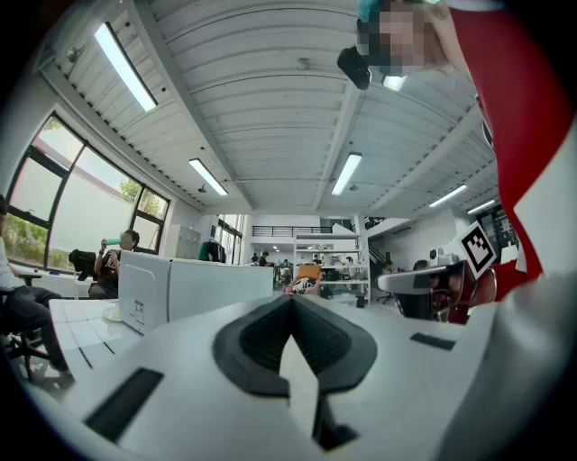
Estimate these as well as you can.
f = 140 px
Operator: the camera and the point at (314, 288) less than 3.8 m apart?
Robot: Yes
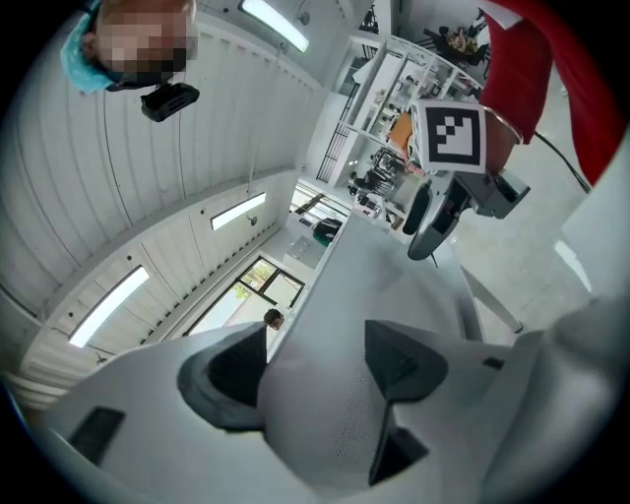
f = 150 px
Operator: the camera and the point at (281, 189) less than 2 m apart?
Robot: No
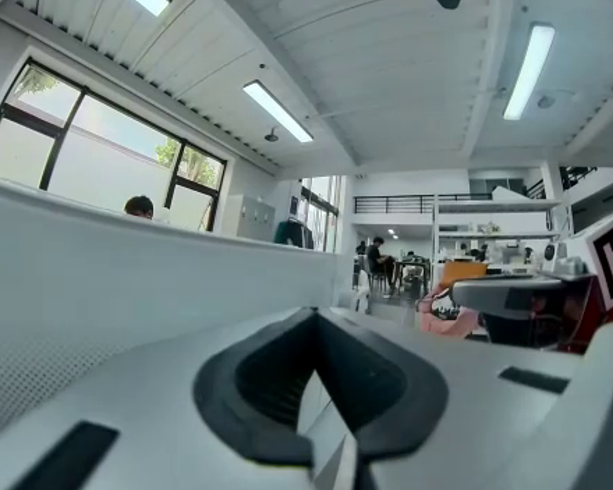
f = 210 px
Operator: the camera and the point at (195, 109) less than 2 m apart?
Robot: No
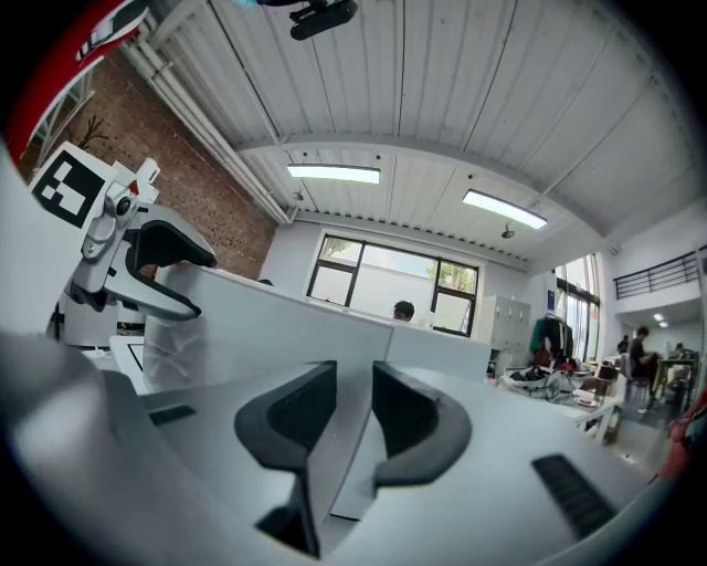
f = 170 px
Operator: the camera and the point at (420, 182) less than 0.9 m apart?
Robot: No
